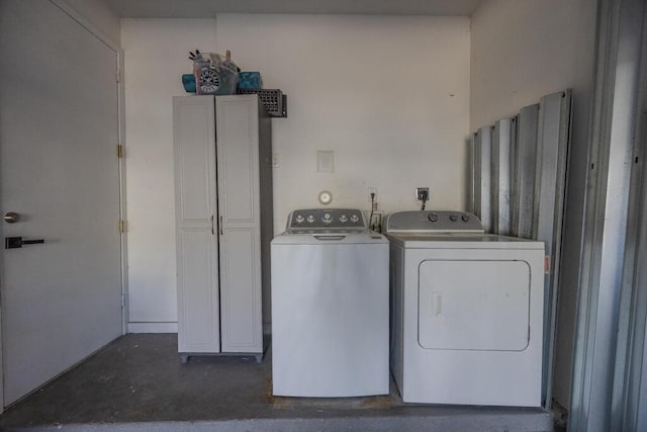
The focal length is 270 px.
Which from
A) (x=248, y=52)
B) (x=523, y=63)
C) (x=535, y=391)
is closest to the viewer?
(x=535, y=391)

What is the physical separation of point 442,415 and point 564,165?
4.65 ft

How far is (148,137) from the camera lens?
2398 mm

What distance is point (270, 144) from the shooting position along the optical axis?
2.30 metres

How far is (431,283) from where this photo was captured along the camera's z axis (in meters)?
1.42

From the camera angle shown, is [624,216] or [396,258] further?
[396,258]

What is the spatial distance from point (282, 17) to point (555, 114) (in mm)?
2136

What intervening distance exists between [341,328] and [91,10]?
2912 millimetres

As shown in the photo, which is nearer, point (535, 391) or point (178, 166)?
point (535, 391)

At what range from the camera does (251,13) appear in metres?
2.29

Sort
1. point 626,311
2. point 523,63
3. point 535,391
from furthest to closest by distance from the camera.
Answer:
point 523,63, point 535,391, point 626,311

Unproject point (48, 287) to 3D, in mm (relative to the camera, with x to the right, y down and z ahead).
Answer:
(-1732, 451, 1710)

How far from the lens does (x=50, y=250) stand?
5.66 ft

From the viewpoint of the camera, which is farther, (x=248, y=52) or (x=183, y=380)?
(x=248, y=52)

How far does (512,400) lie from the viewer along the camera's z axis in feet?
4.64

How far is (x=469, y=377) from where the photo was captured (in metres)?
1.42

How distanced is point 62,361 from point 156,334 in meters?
0.66

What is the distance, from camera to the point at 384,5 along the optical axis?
7.26 feet

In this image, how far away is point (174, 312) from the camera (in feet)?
7.95

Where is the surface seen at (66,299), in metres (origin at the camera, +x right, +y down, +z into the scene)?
(-1.73, 0.57, 1.83)

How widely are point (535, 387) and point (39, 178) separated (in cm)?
306

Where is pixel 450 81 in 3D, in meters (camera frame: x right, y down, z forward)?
(1.11, -1.17, 2.37)

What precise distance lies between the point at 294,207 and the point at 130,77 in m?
1.84
